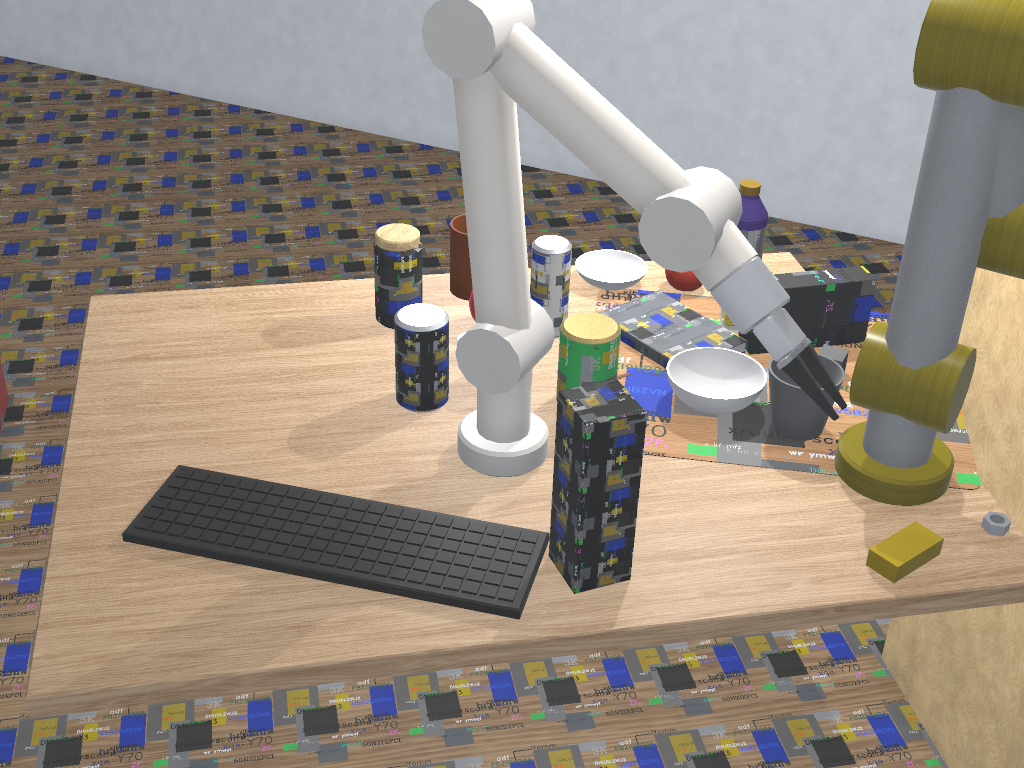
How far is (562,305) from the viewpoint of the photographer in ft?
5.76

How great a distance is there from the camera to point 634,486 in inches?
50.94

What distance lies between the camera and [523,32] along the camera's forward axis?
1.28 m

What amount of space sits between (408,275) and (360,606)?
1.857ft

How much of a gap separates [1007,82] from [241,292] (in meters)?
1.08

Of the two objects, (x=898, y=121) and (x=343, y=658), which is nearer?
(x=343, y=658)

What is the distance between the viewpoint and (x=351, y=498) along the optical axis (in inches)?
56.79

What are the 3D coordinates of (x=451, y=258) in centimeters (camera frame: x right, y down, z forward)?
(-8.6, -17.8, 185.6)

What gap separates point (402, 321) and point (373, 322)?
25.0 cm

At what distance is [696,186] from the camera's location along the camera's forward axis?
4.297ft

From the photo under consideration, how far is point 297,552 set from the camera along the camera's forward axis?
4.452 feet

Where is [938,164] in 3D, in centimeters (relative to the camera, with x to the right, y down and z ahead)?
(42.5, -21.9, 130.3)

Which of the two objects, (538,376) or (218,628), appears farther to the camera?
(538,376)

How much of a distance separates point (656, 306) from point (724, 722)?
970 mm

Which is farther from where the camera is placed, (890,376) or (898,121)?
(898,121)

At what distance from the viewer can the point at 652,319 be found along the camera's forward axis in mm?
1797

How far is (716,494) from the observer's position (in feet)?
4.89
